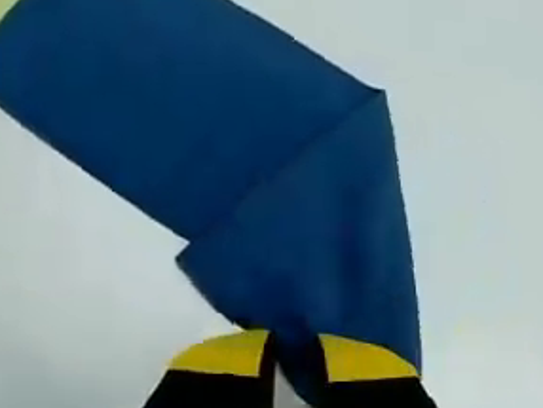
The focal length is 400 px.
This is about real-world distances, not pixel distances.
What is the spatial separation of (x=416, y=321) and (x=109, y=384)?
0.343ft

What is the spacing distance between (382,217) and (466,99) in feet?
0.315

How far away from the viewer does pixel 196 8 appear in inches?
7.80

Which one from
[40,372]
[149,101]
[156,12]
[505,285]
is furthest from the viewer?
[156,12]

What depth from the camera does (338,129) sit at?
0.161 metres

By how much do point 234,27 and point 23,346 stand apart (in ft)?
0.579

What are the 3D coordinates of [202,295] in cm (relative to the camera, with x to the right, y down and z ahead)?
(-2.3, 3.1, 13.1)

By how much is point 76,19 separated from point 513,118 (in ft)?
0.812

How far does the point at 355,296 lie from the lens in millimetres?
130

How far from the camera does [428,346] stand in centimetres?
12.8

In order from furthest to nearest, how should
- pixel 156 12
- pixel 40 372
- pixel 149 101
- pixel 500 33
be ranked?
pixel 500 33 > pixel 156 12 > pixel 149 101 > pixel 40 372

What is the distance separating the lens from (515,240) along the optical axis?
151 mm

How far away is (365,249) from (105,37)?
0.162 m

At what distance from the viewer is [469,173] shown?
6.50 inches

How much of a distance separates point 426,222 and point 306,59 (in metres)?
0.097

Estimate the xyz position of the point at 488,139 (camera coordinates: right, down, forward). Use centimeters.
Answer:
(10.8, -3.0, 17.6)

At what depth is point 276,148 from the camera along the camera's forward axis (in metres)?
0.160

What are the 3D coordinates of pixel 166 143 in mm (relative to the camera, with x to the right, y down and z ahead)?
(-43, -24, 157)

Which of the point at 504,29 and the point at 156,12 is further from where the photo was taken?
the point at 504,29

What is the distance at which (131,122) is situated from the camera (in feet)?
0.523

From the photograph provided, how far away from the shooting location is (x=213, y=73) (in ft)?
0.579

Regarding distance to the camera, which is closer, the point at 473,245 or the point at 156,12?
the point at 473,245
